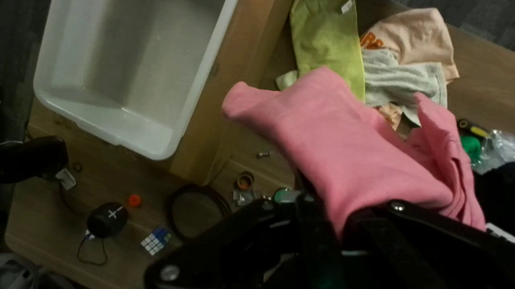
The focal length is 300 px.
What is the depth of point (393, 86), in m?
0.698
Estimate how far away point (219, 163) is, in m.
0.696
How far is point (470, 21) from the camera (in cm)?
133.6
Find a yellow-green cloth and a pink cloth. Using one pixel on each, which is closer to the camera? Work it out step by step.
Yellow-green cloth: at (324, 27), depth ≈ 73.5 cm
Pink cloth: at (367, 169), depth ≈ 13.3 cm
Comparison: 13.3 < 73.5
Closer: pink cloth
